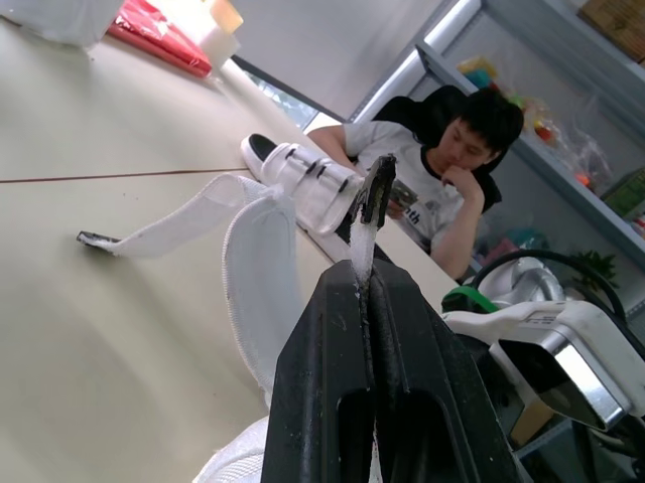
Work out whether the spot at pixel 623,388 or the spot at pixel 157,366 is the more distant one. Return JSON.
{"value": "spot at pixel 157,366"}
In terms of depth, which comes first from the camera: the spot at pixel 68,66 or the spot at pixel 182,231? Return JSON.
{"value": "spot at pixel 182,231"}
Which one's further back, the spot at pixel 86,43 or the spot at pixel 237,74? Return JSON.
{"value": "spot at pixel 237,74"}
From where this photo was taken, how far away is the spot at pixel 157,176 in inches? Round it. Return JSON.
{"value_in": 12}
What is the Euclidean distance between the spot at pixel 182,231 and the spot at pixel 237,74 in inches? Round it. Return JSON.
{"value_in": 24}
